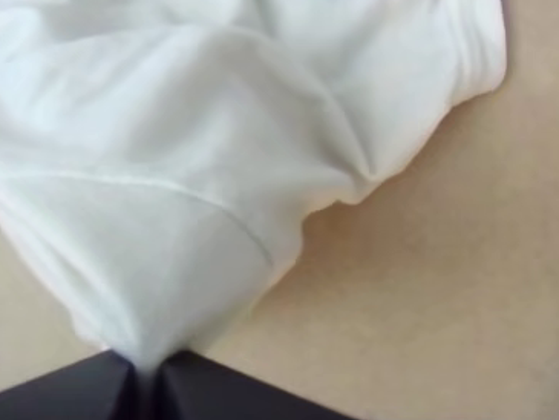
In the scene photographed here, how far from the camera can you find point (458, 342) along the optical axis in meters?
0.193

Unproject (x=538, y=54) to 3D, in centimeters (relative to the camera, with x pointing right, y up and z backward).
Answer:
(10.3, 5.8, -17.9)

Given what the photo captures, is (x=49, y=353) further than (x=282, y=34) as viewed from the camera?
Yes

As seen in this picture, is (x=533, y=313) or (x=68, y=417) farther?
(x=533, y=313)

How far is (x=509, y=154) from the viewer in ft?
0.606

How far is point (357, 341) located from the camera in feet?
0.667

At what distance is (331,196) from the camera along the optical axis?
0.173m

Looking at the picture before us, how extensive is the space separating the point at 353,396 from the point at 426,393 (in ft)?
0.100

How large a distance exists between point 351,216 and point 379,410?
0.078 m

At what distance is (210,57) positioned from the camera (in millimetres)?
172

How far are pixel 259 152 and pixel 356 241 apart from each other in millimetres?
59

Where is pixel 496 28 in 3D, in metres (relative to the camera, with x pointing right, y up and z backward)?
(0.085, 0.066, -0.178)

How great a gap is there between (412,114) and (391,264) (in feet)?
0.185

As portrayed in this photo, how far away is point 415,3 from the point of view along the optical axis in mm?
184

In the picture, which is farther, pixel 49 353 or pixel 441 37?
pixel 49 353

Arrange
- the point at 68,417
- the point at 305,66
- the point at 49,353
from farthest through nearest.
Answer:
the point at 49,353 > the point at 305,66 > the point at 68,417

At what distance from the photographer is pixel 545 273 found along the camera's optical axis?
182mm

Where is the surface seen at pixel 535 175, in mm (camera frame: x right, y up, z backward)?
(98, 13, -182)

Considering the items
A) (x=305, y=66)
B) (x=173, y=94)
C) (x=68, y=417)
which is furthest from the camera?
(x=305, y=66)

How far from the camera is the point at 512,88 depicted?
0.183 m

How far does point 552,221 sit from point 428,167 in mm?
54

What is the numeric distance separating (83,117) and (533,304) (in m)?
0.184

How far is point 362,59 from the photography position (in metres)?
0.191
